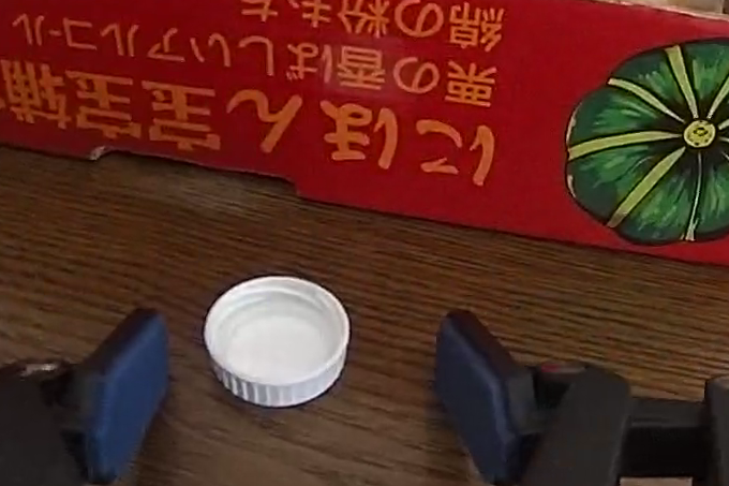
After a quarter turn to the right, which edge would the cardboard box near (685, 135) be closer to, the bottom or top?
bottom

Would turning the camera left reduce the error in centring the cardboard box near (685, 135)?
no

